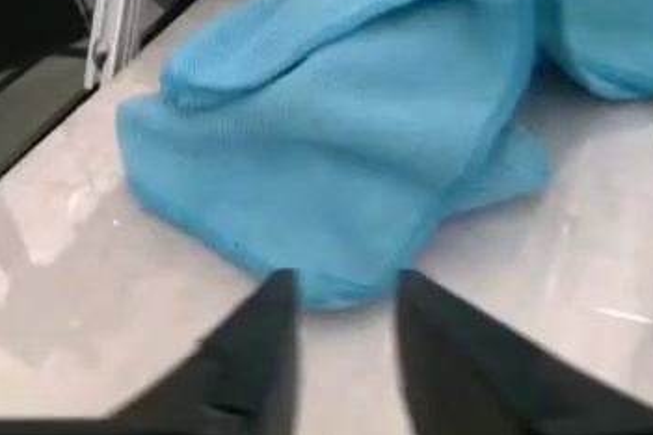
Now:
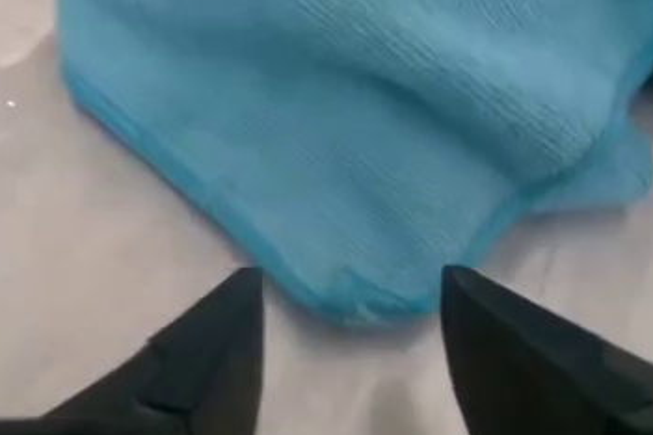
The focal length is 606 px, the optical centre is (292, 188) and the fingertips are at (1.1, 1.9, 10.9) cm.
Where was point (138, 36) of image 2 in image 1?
[171, 152]
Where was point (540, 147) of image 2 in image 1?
[440, 164]
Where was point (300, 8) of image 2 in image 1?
[262, 112]
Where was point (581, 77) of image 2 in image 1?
[463, 109]
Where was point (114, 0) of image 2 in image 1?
[153, 133]
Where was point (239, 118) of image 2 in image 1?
[242, 191]
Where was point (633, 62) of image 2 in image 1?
[507, 88]
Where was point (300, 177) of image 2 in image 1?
[288, 221]
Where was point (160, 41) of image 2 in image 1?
[185, 153]
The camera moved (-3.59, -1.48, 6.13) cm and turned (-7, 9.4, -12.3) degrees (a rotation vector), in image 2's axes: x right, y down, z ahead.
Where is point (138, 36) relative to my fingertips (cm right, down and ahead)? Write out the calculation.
Match in image 1: (171, 152)
Lens distortion: small
With the camera's turn undone = (171, 152) rotated by (7, -9.4, 12.3) degrees = (80, 36)
Parallax in x = 80 - 138 = -58 px
Pixels from centre = 80 - 292 = -212 px
Depth = (focal length * move right - pixels from centre * move ahead) / parallax = (606 * (-3.59) - (-212) * 6.13) / (-58) = (-2175.54 - (-1299.56)) / (-58) = -875.98 / (-58) = 15.1 cm
Right of the camera = (x - centre x) * depth / focal length = (138 - 292) * 15.1 / 606 = -3.8 cm
Down from the camera = (y - centre y) * depth / focal length = (36 - 188) * 15.1 / 606 = -3.8 cm
From the fingertips = (right, down, depth) - fingertips = (-3.8, -3.8, 15.1) - (1.1, 1.9, 10.9) = (-4.9, -5.7, 4.2) cm
Between the fingers? no
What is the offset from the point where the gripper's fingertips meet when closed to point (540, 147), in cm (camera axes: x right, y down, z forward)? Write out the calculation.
Match in image 1: (440, 164)
Lens distortion: small
With the camera's turn undone = (440, 164) rotated by (7, -9.4, 12.3) degrees = (349, 112)
Parallax in x = 349 - 540 = -191 px
Pixels from centre = 349 - 292 = 57 px
Depth = (focal length * move right - pixels from centre * move ahead) / parallax = (606 * (-3.59) - 57 * 6.13) / (-191) = (-2175.54 - 349.41) / (-191) = -2524.95 / (-191) = 13.2 cm
Right of the camera = (x - centre x) * depth / focal length = (540 - 292) * 13.2 / 606 = 5.4 cm
Down from the camera = (y - centre y) * depth / focal length = (147 - 188) * 13.2 / 606 = -0.9 cm
From the fingertips = (right, down, depth) - fingertips = (5.4, -0.9, 13.2) - (1.1, 1.9, 10.9) = (4.3, -2.8, 2.3) cm
Between the fingers? no
